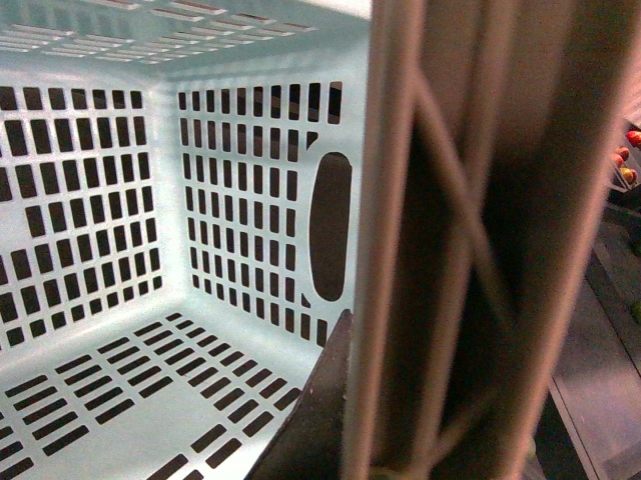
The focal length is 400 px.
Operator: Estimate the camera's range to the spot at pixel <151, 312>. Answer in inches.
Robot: 13.7 inches.
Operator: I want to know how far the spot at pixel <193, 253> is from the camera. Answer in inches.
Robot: 13.9 inches.
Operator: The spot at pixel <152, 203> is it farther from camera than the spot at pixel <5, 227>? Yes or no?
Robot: Yes.
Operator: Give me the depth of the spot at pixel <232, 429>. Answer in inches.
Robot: 9.9 inches.
